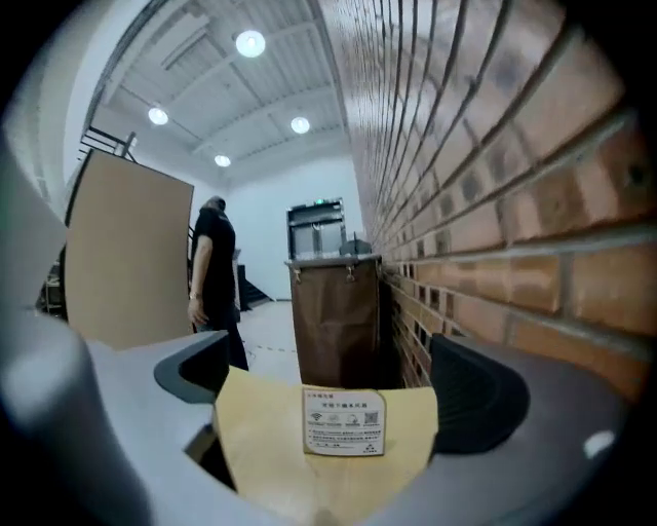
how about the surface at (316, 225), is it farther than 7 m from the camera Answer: no
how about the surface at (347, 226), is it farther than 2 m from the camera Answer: yes
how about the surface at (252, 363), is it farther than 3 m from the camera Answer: no
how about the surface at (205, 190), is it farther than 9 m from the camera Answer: no
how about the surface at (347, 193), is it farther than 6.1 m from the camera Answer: no
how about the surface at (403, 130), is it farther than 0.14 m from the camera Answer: yes
